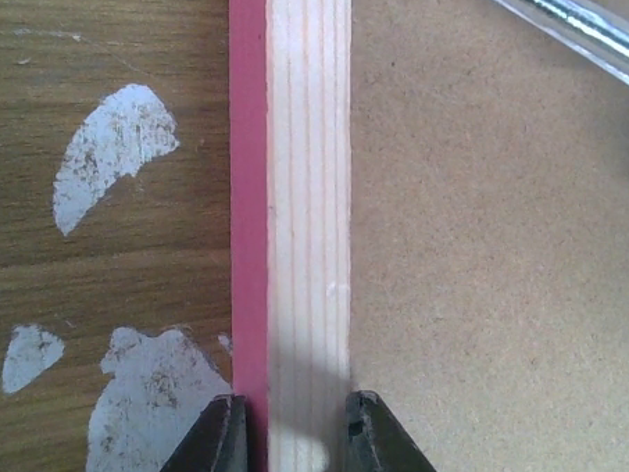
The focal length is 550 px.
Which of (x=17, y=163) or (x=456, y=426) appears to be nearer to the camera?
(x=17, y=163)

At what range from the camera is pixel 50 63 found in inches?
3.29

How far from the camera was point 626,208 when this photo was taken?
0.411 feet

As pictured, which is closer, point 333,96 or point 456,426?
point 333,96

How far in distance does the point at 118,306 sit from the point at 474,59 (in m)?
0.081

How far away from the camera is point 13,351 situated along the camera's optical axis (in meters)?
0.084

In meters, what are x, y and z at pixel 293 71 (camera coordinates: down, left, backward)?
(-0.024, 0.003, -0.080)

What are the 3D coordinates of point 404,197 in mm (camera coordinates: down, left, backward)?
(-7, -17, -103)

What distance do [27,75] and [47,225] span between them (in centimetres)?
2.3

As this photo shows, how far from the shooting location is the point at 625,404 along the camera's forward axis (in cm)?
12.8

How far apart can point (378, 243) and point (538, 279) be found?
3.9 cm

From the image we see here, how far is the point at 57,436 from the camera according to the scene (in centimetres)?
8.8

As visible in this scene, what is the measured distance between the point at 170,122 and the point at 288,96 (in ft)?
0.078

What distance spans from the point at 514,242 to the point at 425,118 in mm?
32

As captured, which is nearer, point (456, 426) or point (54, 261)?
point (54, 261)

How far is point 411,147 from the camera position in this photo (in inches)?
4.06

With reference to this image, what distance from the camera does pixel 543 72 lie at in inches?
4.49

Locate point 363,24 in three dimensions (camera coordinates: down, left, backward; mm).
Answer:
(-38, -9, -98)

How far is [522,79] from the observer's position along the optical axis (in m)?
0.112

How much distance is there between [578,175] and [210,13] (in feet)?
0.274

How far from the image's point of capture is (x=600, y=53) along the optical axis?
0.295 ft
